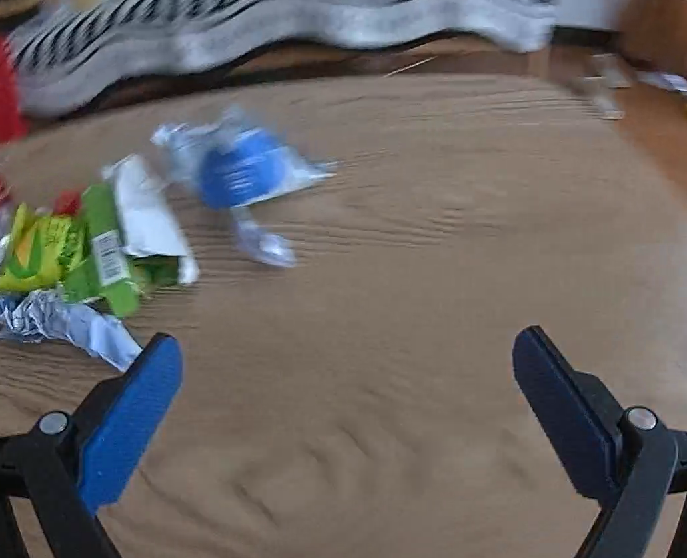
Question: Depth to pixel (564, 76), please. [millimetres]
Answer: About 1288 mm.

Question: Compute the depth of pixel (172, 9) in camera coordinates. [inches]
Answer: About 28.8 in.

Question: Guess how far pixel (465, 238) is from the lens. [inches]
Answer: About 9.8 in.

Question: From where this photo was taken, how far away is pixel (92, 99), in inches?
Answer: About 33.3 in.

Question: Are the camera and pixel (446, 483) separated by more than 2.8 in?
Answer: Yes.

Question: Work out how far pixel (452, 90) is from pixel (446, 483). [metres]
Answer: About 0.355 m.

